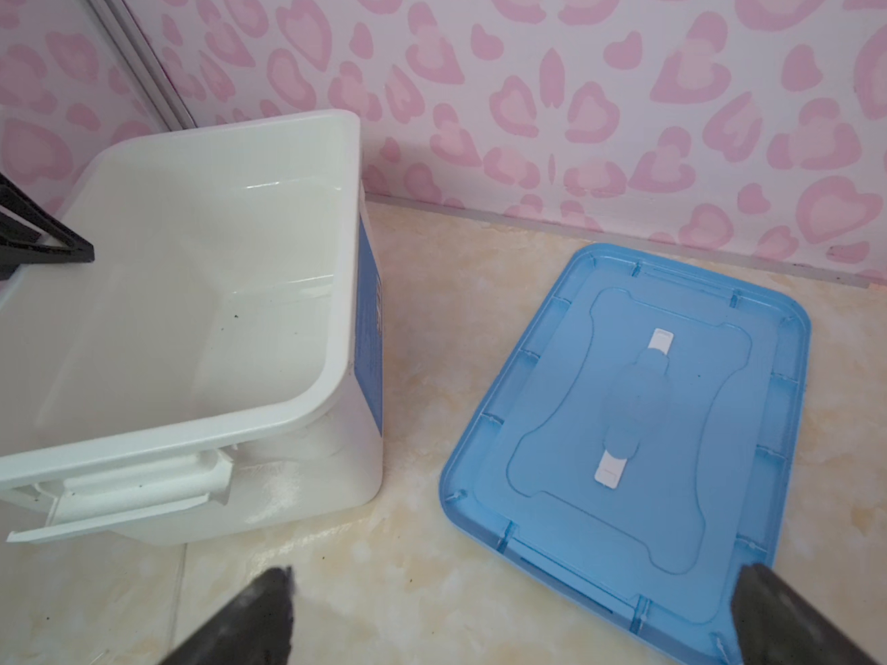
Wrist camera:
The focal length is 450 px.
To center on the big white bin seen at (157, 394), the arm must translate left.
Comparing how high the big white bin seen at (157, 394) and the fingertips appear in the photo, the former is higher.
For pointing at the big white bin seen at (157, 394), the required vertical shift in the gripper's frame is down.
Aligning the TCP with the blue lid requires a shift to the right.
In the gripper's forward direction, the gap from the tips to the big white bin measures 27.6 cm.
